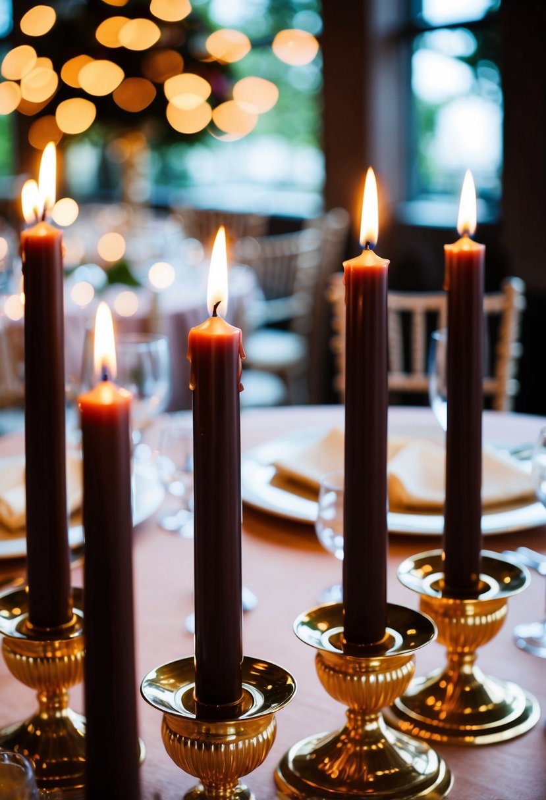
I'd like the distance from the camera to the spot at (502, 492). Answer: Approximately 1.37m.
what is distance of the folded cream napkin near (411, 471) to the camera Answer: Its depth is about 1.40m.
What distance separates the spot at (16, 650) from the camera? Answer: Approximately 0.97m.
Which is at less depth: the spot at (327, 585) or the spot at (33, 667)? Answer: The spot at (33, 667) is in front.
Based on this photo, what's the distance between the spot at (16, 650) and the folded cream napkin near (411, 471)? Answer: Just about 0.53m.
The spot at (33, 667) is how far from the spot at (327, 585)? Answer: It's about 0.36m.
